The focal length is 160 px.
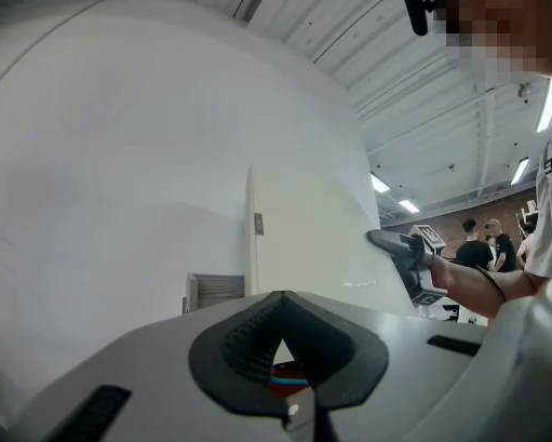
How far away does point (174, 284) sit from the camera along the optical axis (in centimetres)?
32.2

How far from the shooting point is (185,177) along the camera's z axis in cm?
38.3

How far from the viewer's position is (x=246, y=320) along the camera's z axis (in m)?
0.078

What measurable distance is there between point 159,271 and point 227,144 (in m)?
0.399

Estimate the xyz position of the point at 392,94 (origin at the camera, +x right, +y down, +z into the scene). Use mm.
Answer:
(1234, -1319, 1205)

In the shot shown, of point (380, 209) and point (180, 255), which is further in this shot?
point (380, 209)

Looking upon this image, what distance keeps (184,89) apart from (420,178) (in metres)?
4.129

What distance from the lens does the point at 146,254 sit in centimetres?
30.4

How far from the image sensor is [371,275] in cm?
20.5

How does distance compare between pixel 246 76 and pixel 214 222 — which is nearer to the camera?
pixel 214 222

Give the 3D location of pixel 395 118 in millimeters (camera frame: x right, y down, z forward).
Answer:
(1455, -1226, 1481)

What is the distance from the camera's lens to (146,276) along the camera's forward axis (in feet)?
0.966

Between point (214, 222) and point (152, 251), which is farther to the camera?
point (214, 222)

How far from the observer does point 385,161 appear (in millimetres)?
2354

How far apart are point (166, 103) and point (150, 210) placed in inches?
13.71

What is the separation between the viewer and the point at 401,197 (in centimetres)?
369.1

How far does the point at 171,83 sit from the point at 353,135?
112.0 centimetres

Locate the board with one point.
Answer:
(303, 240)
